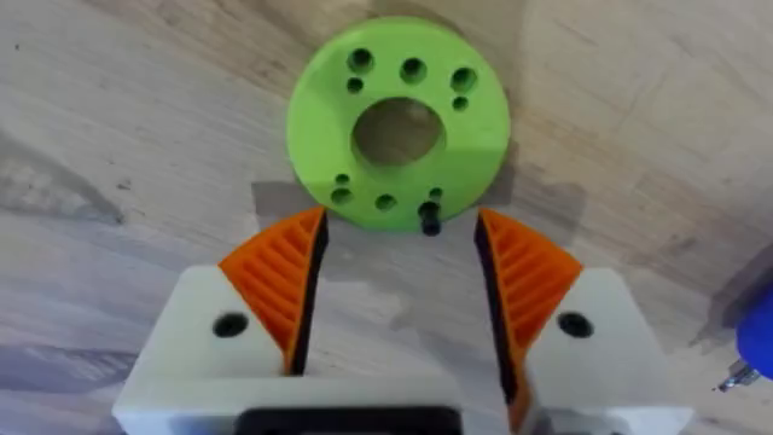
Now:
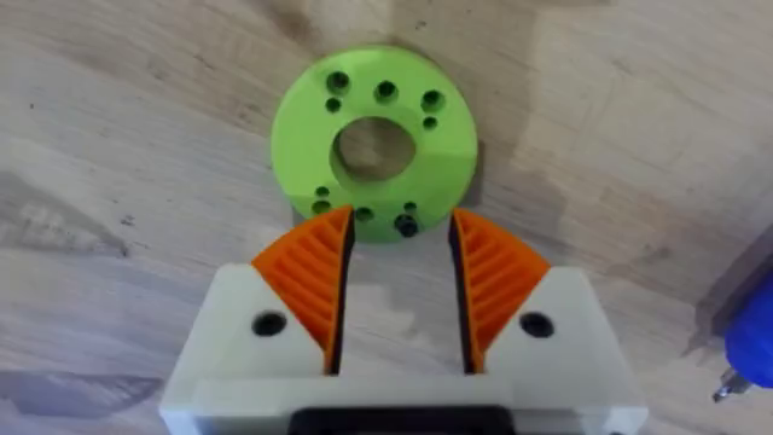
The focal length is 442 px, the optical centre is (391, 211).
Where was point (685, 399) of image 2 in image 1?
[685, 387]
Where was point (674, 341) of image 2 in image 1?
[684, 330]
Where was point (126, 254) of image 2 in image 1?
[120, 221]
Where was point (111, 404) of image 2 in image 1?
[96, 378]
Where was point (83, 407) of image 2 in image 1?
[65, 382]
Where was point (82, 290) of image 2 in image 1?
[69, 259]
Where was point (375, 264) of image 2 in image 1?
[393, 243]
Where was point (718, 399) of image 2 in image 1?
[724, 389]
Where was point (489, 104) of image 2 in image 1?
[536, 77]
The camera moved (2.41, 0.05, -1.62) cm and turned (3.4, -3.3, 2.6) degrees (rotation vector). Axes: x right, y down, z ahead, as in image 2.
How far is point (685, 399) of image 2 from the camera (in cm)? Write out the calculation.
Same point in image 1: (685, 387)
Lens distortion: small
With the camera's turn undone = (685, 387) rotated by (-3.4, 3.3, -2.6) degrees = (741, 411)
Parallax in x = 741 - 685 = 56 px
Pixels from centre = 741 - 391 = 350 px
Depth = (focal length × move right - pixels from centre × move ahead) / parallax = (442 × 2.41 - 350 × (-1.62)) / 56 = (1065.22 - (-567)) / 56 = 1632.22 / 56 = 29.1 cm
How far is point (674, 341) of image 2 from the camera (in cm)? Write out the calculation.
Same point in image 1: (684, 330)
Lens distortion: small
With the camera's turn undone = (684, 330) rotated by (-3.4, 3.3, -2.6) degrees = (734, 349)
Parallax in x = 734 - 674 = 60 px
Pixels from centre = 734 - 391 = 343 px
Depth = (focal length × move right - pixels from centre × move ahead) / parallax = (442 × 2.41 - 343 × (-1.62)) / 60 = (1065.22 - (-555.66)) / 60 = 1620.88 / 60 = 27.0 cm
